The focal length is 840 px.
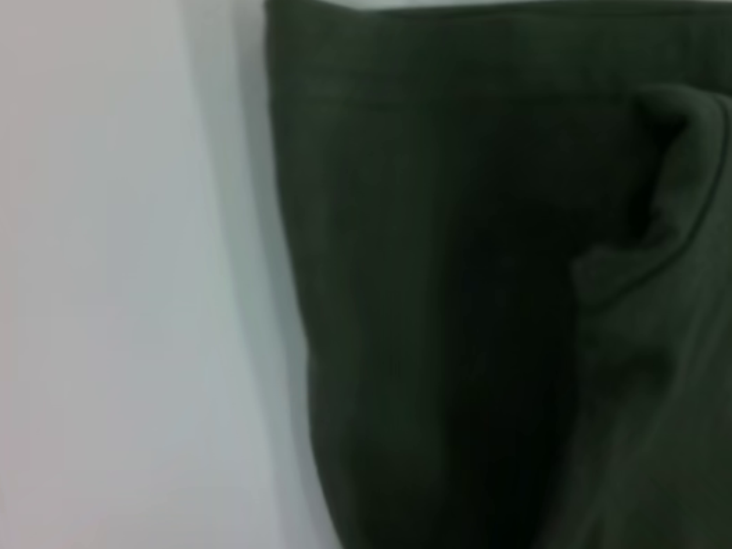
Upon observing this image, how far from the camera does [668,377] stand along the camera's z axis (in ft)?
0.500

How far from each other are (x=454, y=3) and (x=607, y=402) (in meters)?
0.096

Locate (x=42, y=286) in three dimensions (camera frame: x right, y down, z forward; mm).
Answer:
(-57, 2, 151)

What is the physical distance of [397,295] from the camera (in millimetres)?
177

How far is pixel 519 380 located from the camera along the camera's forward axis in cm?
18.3

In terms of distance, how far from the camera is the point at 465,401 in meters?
0.182

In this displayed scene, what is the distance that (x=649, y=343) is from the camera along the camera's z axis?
15.2 centimetres

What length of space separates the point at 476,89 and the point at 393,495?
0.294 feet

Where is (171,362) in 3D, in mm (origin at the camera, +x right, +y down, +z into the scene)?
(-37, 17, 160)

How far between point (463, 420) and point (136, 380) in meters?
0.069

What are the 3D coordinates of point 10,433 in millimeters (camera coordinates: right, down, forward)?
(-62, 28, 147)

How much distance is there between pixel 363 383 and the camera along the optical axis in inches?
6.87

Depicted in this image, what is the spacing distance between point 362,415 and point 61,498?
0.193ft

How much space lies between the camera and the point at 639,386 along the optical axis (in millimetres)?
153

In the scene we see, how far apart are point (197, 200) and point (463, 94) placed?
0.210ft

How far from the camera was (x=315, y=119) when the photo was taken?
0.173 meters

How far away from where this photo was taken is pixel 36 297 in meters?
0.150

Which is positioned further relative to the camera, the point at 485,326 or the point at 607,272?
the point at 485,326

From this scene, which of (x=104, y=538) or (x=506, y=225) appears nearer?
(x=104, y=538)

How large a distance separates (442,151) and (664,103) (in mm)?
46
